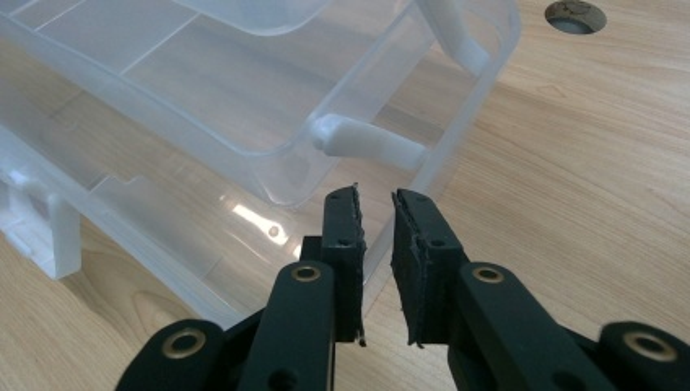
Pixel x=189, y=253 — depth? ~22.4cm
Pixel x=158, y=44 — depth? ~32.9cm
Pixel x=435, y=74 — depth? ~28.6cm
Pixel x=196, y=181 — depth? ~25.2cm
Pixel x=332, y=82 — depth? ~29.0cm
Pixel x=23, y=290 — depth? ~21.9cm
